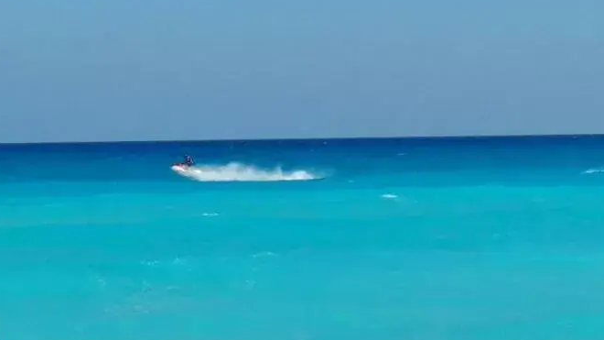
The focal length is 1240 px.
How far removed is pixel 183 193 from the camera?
4239cm

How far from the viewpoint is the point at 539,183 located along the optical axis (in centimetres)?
4602

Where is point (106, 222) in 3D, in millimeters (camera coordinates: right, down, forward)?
(-4760, 1271, 30064)

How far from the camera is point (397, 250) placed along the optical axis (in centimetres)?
2318

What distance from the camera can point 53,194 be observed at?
138ft

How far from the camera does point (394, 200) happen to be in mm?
37675

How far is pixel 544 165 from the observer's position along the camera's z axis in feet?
209

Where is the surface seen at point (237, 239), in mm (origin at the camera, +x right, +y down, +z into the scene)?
(-1321, 1421, 25299)

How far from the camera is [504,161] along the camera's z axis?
70029 millimetres

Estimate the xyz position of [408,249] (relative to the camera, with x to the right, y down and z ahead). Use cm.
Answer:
(200, 150, 2337)

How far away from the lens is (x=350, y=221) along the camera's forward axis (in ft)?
98.2

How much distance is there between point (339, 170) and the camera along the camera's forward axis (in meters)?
62.4
